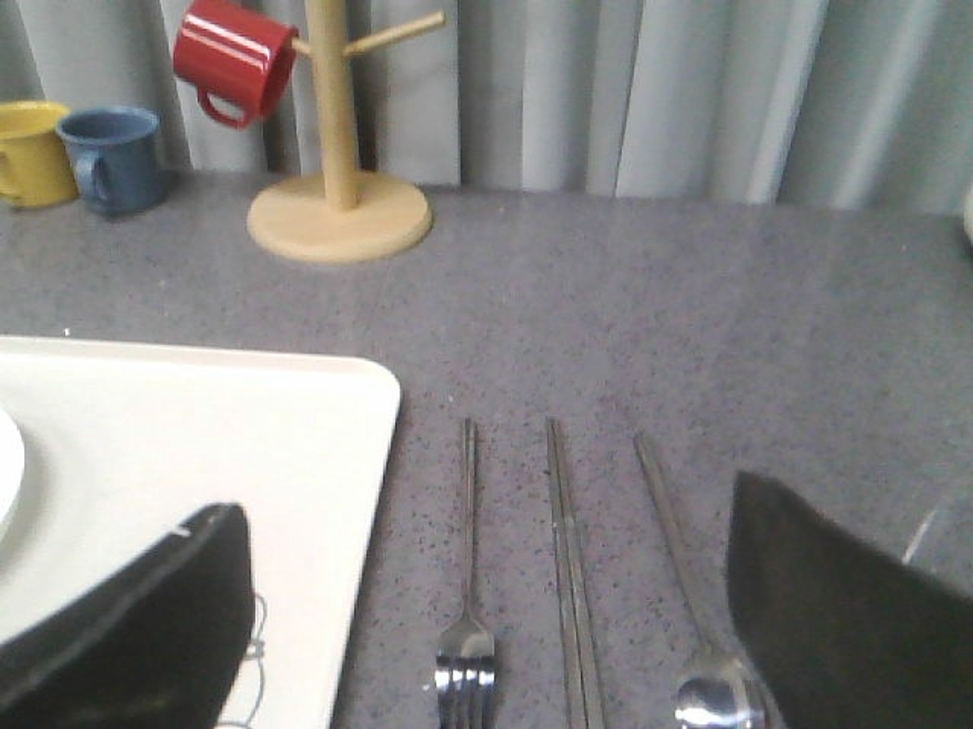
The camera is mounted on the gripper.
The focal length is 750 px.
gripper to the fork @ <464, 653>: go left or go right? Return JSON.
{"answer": "left"}
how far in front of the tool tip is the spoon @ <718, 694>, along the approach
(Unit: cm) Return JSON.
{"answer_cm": 14.4}
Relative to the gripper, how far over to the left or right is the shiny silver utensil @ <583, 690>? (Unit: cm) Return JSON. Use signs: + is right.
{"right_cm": 3.7}
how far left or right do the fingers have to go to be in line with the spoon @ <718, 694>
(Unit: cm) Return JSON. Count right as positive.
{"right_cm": 9.4}
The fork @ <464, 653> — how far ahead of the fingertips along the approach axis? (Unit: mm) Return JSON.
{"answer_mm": 153}
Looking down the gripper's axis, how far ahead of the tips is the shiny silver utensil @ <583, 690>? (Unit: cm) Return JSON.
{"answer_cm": 14.3}
